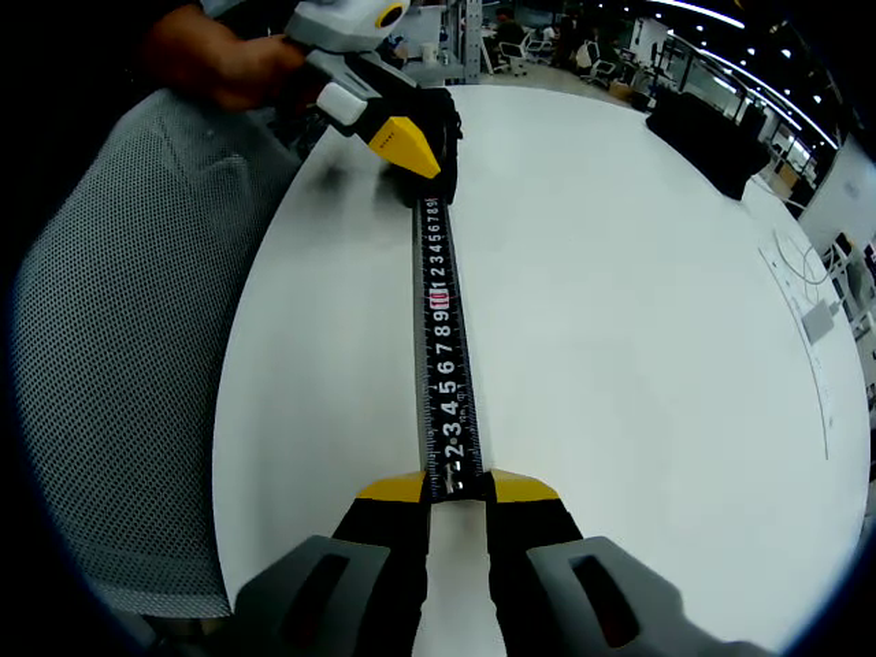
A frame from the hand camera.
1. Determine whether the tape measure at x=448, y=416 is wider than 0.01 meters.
yes
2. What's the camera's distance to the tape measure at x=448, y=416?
12.5 centimeters
